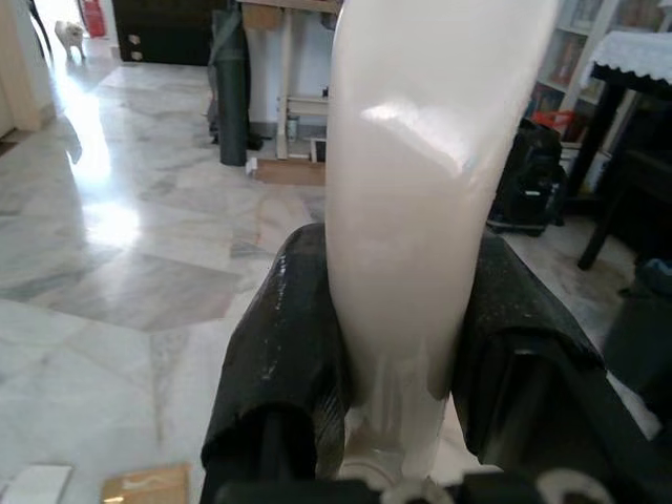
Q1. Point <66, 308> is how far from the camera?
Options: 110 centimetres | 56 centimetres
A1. 110 centimetres

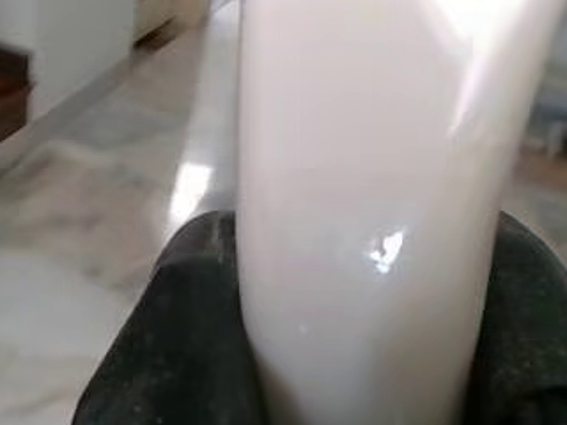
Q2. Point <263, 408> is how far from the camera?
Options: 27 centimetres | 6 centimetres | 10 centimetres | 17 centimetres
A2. 6 centimetres

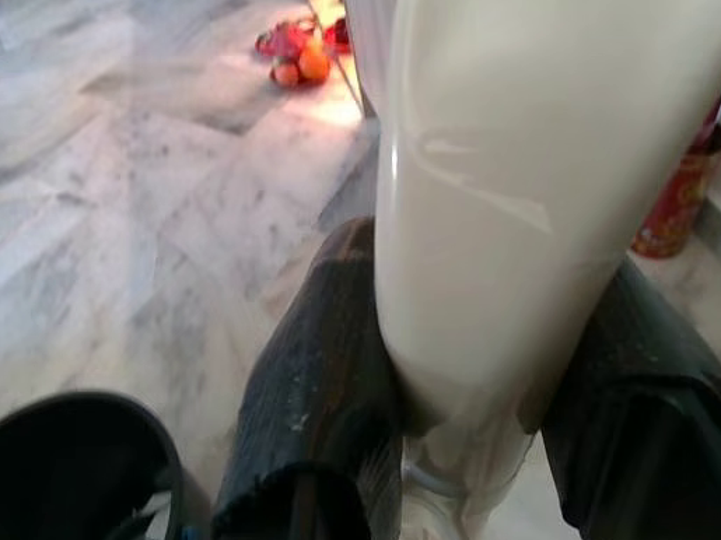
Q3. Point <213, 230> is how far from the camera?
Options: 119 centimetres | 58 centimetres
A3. 119 centimetres

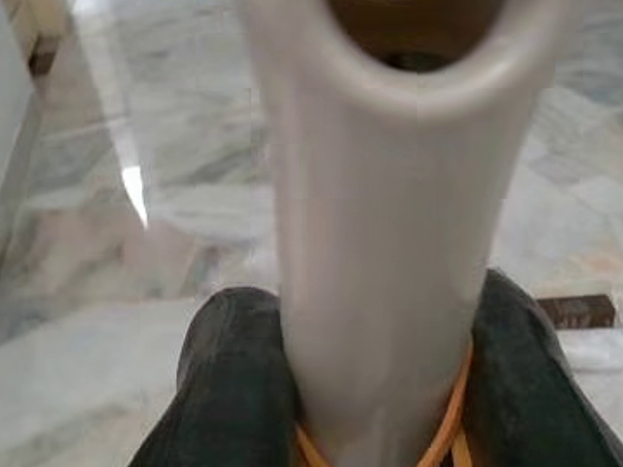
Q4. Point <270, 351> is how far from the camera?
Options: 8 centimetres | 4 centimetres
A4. 8 centimetres

